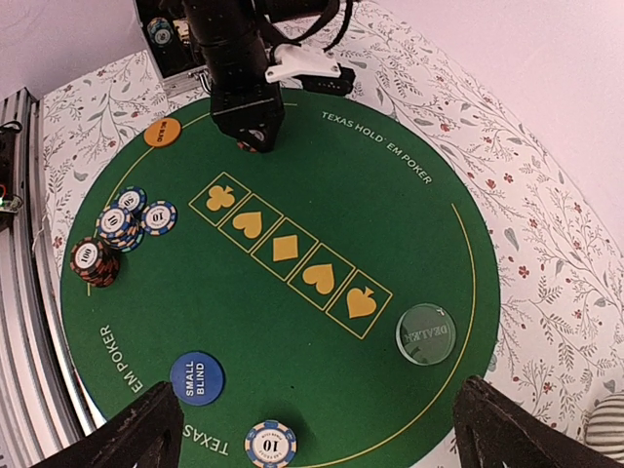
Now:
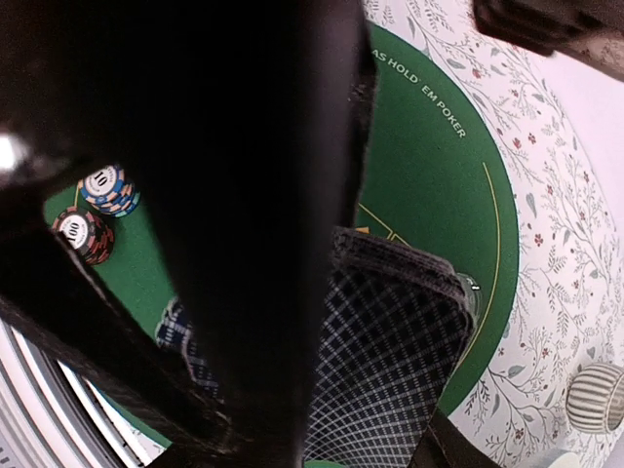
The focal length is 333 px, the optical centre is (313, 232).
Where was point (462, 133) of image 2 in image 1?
[428, 179]
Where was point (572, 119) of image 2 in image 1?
[556, 156]
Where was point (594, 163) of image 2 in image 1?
[586, 193]
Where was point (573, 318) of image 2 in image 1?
[580, 349]
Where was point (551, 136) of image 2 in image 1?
[531, 174]
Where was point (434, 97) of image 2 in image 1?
[399, 151]
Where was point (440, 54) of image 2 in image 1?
[407, 115]
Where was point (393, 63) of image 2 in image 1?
[359, 128]
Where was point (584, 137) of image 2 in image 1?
[572, 171]
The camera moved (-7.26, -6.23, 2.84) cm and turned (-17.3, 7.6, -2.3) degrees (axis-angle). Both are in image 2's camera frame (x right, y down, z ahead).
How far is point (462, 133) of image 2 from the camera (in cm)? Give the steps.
Same point in image 1: (428, 179)
Lens distortion: too large to triangulate
Estimated depth ≈ 33.7 cm
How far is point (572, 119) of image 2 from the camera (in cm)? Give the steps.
Same point in image 1: (556, 156)
Lens distortion: too large to triangulate
Estimated depth ≈ 40.8 cm
